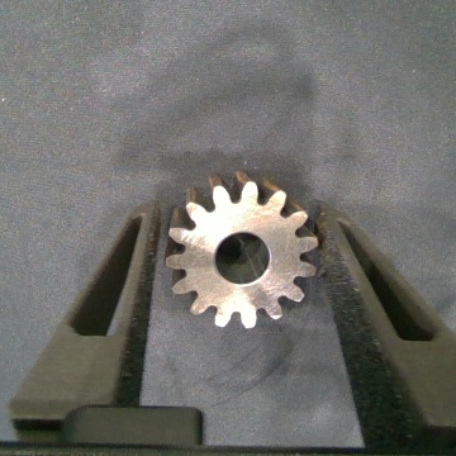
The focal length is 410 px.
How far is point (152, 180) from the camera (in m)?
0.133
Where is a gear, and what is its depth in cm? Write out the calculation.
Pixel: (237, 251)
Edges: (170, 246), (303, 253)
Apparent size = sqrt((303 - 170)^2 + (253 - 246)^2) = 133 px
Actual size: about 3.8 cm
Distance from the camera = focal length * actual size / apparent size = 410 * 3.8 / 133 = 11.7 cm
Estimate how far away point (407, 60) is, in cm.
12.7
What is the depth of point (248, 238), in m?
0.126
